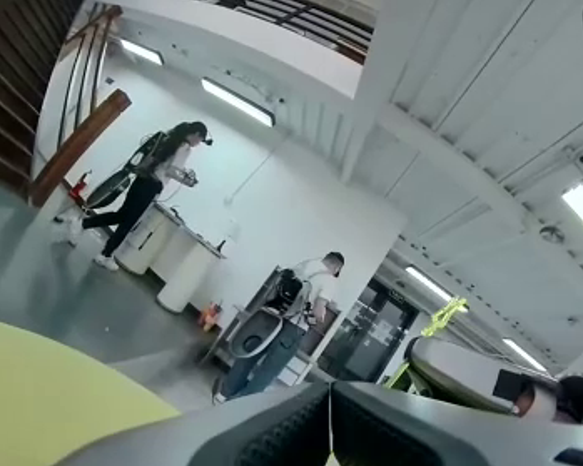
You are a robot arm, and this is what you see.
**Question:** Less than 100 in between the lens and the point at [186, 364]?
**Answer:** yes

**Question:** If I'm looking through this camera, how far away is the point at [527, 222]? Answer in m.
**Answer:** approx. 1.611 m

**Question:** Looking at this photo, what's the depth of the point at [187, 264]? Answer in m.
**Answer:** approx. 2.345 m

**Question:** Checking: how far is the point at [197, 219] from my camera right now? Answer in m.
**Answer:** approx. 2.987 m

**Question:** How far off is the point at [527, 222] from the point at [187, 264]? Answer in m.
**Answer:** approx. 3.099 m

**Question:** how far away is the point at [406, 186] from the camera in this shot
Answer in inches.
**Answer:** approx. 103.4 in

